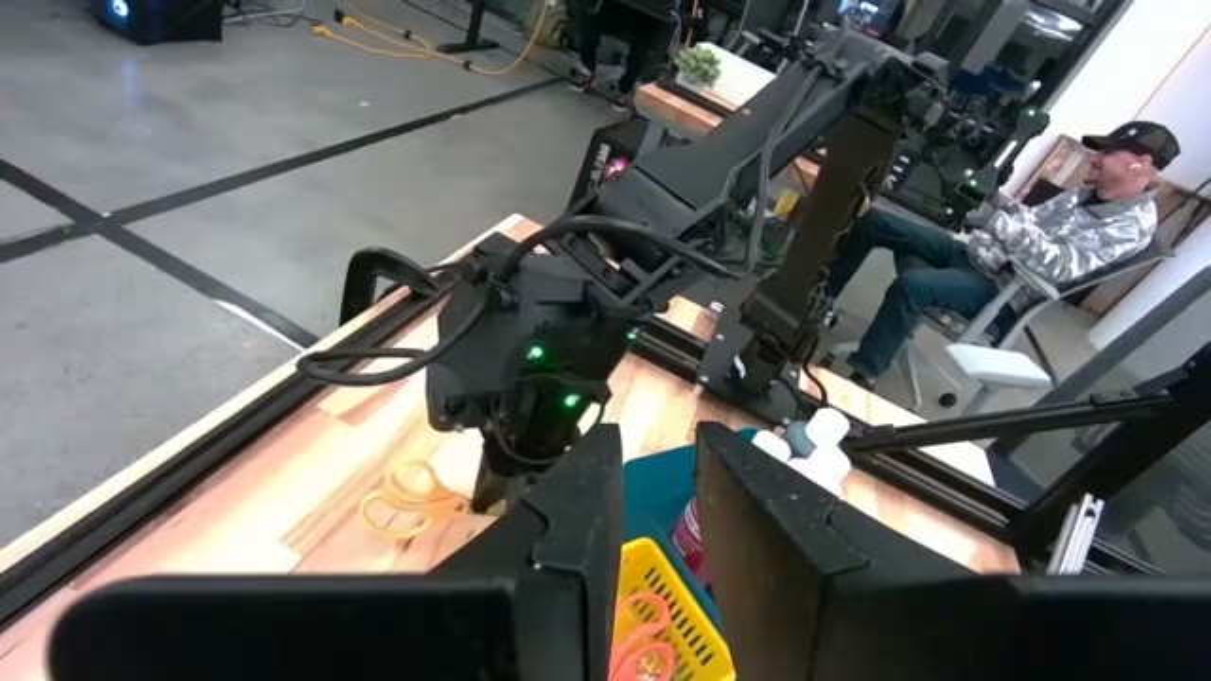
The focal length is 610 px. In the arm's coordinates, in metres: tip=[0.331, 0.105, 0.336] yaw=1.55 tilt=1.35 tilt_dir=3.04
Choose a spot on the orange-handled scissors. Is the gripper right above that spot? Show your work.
Orange-handled scissors: at (409, 502)
Where the gripper would land: below the picture
Offset right in the picture ~ -0.066 m
Offset up in the picture ~ 0.255 m
Picture right, in the arm's axes = (cos(yaw), sin(yaw)) = (cos(1.55), sin(1.55)) = (0.021, 1.000)
Picture up, in the arm's axes = (-sin(yaw), cos(yaw)) = (-1.000, 0.021)
Move = offset right * picture right + offset up * picture up = -0.066 * (0.021, 1.000) + 0.255 * (-1.000, 0.021) = (-0.256, -0.061) m
Target = tip + move = (0.331, 0.105) + (-0.256, -0.061) = (0.075, 0.044) m
Length of the move = sqrt((-0.256)**2 + (-0.061)**2) = 0.263 m
Lined up (within 0.02 m)? 0.263 >= 0.02, so no
